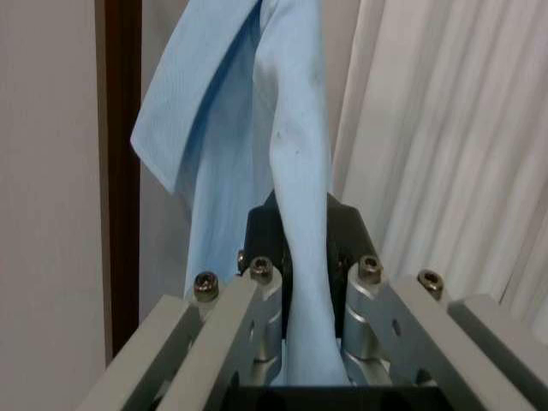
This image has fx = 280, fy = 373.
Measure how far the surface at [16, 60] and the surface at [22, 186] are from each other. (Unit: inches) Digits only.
4.3
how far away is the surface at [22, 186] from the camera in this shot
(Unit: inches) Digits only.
13.1
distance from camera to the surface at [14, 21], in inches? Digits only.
11.7
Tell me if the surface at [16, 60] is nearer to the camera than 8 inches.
no
